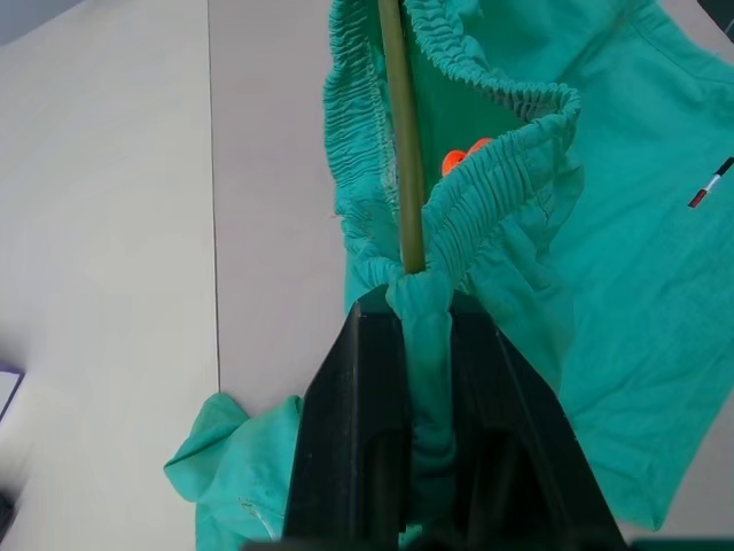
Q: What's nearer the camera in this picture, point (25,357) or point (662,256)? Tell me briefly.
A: That's point (662,256).
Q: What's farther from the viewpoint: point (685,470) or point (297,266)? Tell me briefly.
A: I think point (297,266).
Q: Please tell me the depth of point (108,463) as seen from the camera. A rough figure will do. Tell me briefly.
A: About 31cm.
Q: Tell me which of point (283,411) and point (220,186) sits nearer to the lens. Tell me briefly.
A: Point (283,411) is closest.
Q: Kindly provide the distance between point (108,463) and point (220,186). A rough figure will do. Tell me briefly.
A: I get 22cm.
